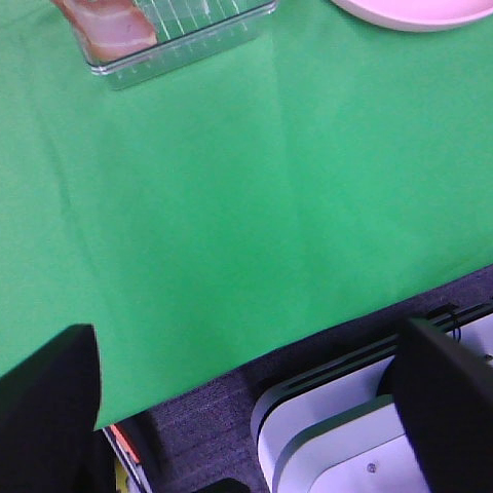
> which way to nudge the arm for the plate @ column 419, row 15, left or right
Right.
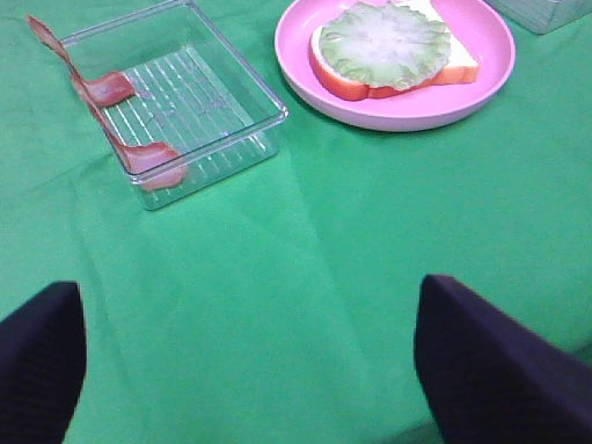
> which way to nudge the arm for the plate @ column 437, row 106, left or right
Right.
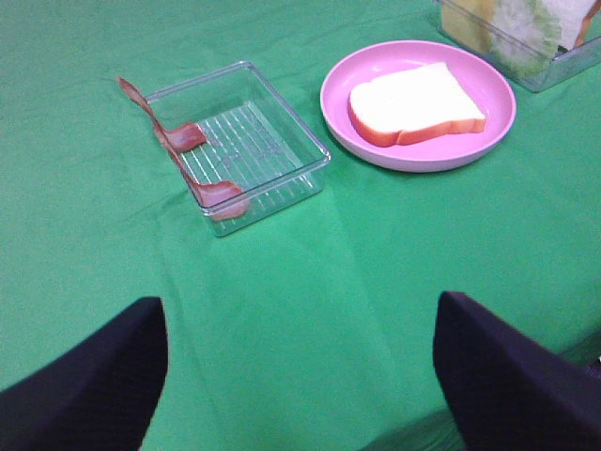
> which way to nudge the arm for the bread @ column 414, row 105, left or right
Right.
